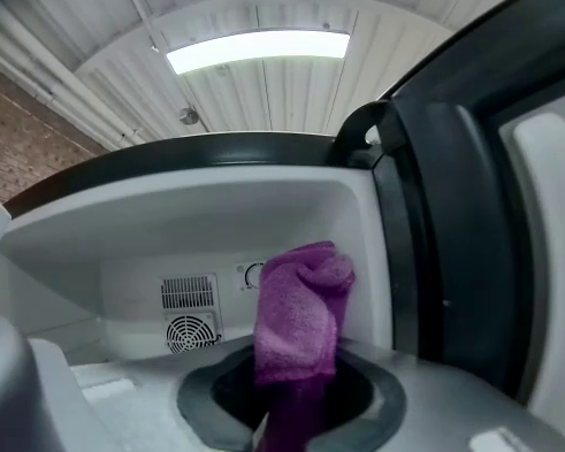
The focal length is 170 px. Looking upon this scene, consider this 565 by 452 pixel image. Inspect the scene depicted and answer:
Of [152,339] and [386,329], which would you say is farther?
[152,339]

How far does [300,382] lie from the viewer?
2.37 inches

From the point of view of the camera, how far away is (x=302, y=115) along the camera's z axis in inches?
74.79

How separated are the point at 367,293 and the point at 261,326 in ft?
0.182

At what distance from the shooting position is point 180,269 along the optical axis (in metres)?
0.223

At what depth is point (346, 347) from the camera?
7.2cm

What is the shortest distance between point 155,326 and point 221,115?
2173mm

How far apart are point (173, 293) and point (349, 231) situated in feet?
0.812

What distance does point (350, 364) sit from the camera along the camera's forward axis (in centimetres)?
5.9

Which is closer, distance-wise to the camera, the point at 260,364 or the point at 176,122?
the point at 260,364

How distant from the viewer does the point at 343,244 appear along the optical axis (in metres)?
0.102

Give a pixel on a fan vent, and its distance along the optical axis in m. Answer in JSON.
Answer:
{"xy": [189, 334], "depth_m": 0.203}

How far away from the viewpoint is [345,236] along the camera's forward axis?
0.102 meters

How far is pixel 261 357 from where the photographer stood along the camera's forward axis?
6.8 centimetres

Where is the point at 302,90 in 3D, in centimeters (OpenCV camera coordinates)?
(17.1, -137.1, 154.2)

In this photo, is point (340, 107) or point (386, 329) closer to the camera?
point (386, 329)

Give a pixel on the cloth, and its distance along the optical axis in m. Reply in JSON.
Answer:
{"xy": [302, 316], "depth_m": 0.077}

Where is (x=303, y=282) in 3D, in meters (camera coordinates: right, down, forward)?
(0.011, 0.031, 0.090)

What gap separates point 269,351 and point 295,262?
49 millimetres
